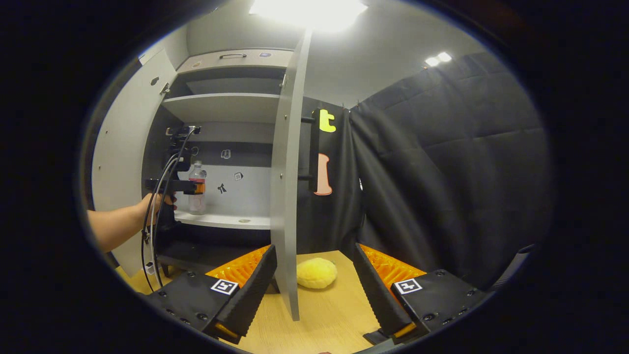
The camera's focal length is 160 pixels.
1. which of the surface at (317, 89) and the surface at (424, 103) does the camera see from farther away
Answer in a sentence.
Of the surface at (317, 89) and the surface at (424, 103), the more distant from the viewpoint is the surface at (317, 89).
2. Looking at this photo, what's the depth of the surface at (424, 83), in meters? Answer in a sentence.
Relative to the camera, the surface at (424, 83) sits at a depth of 0.610 m.
3. Tell me the distance from the viewpoint to the surface at (288, 248). Report lengths in meters. Answer in a sentence.
From where the picture was taken, the surface at (288, 248) is about 0.195 m away.
4. Does the surface at (237, 70) lie farther from the camera than the surface at (328, 64)? True or false?
false
5. Tell me the distance from the camera to the surface at (397, 102). Report lengths in meters. Answer in a sentence.
The z-distance from the camera to the surface at (397, 102) is 0.826 m.
6. I'm wondering how far the surface at (397, 102) is from the surface at (288, 248). Report lengths in meters. Answer in a sentence.
The surface at (288, 248) and the surface at (397, 102) sit about 1.107 m from each other.
